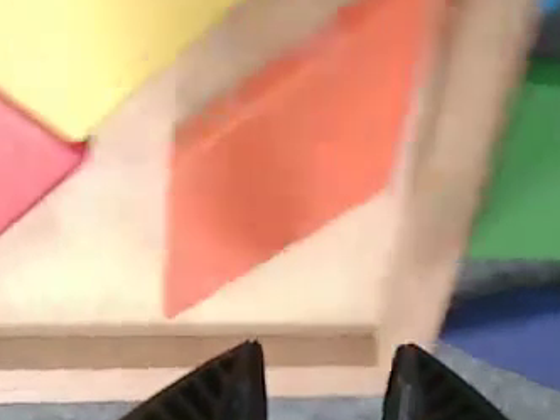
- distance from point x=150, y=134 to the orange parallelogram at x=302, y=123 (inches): 1
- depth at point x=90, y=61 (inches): 4
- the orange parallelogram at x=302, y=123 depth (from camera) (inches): 4
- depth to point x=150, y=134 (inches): 5
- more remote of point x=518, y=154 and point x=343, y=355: point x=343, y=355
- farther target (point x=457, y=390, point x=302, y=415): point x=302, y=415
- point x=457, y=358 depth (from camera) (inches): 7
